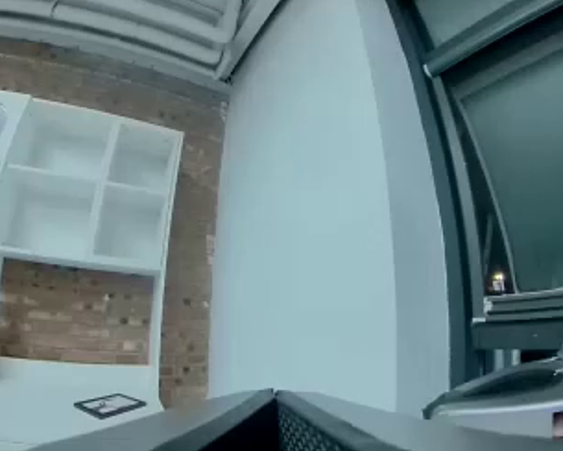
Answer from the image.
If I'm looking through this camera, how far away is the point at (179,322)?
~1338 mm.
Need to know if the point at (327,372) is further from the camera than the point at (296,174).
No.
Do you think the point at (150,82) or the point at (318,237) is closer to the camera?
The point at (318,237).
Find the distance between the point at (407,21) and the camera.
~930 mm.
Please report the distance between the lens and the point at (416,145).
~727 mm.
